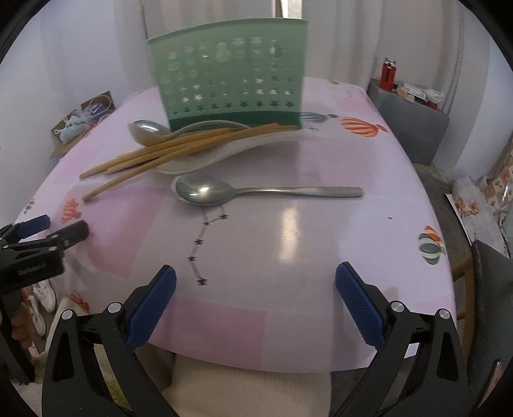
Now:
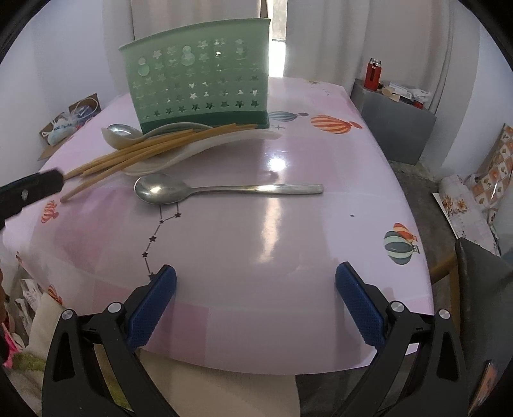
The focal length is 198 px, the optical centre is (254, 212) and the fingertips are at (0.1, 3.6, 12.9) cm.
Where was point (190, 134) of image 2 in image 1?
[228, 133]
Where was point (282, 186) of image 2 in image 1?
[324, 188]
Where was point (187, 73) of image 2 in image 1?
[221, 70]
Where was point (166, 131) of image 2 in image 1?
[199, 129]
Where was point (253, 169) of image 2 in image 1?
[292, 170]
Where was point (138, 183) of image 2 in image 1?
[179, 182]
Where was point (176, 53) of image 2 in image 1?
[211, 49]
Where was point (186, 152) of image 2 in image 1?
[226, 151]
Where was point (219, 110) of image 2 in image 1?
[253, 109]
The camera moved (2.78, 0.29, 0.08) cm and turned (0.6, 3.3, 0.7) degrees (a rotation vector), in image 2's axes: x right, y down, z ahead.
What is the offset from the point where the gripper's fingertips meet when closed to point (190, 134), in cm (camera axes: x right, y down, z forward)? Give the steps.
Same point in image 1: (228, 133)
Lens distortion: too large to triangulate
Depth by eye ≈ 19.6 cm
Right of the camera ≈ -6.9 cm
Down from the camera ≈ -8.4 cm
Offset = (right, down, depth) - fingertips = (-6.9, -8.4, 19.6) - (0.1, 3.6, 12.9) = (-7.0, -12.0, 6.7) cm
Between the fingers? no
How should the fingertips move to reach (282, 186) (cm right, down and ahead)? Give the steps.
Same point in image 1: (324, 188)
Lens distortion: too large to triangulate
Depth by eye ≈ 17.0 cm
Right of the camera = (x - centre x) · depth / focal length = (282 - 254) · 17.0 / 198 = 2.4 cm
Down from the camera = (y - centre y) · depth / focal length = (186 - 212) · 17.0 / 198 = -2.2 cm
Offset = (right, down, depth) - fingertips = (2.4, -2.2, 17.0) - (0.1, 3.6, 12.9) = (2.3, -5.8, 4.1) cm
Between the fingers? no
